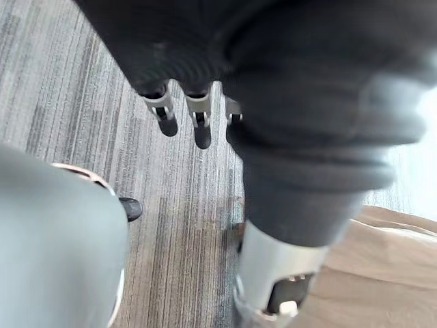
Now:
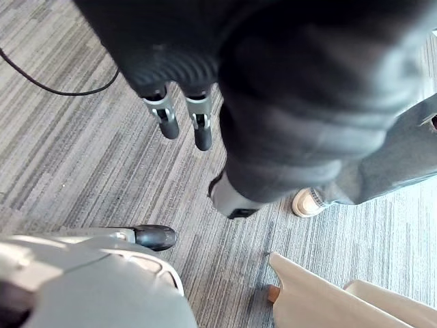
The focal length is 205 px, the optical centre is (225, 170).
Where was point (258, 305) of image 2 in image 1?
[232, 242]
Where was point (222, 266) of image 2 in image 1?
[194, 219]
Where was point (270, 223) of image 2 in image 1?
[229, 170]
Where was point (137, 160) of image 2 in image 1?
[71, 134]
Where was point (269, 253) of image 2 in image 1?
[232, 197]
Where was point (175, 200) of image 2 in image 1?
[130, 169]
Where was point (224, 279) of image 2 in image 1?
[198, 229]
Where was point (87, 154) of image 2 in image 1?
[5, 139]
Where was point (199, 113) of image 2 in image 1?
on the gripper
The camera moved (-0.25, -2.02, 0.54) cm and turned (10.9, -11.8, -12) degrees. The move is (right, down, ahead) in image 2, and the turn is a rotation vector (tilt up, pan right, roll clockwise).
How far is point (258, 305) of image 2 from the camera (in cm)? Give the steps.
In image 1: (232, 242)
Lens distortion: small
Corrected for the turn = (232, 242) rotated by (-10.9, 11.8, 12) degrees = (256, 296)
Parallax in y = 296 - 305 = -9 px, too small to triangulate
Depth ≈ 58.3 cm
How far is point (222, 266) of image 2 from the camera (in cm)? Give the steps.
In image 1: (194, 219)
Lens distortion: small
Corrected for the turn = (194, 219) rotated by (-10.9, 11.8, 12) degrees = (221, 258)
Parallax in y = 258 - 266 = -8 px, too small to triangulate
Depth ≈ 57.9 cm
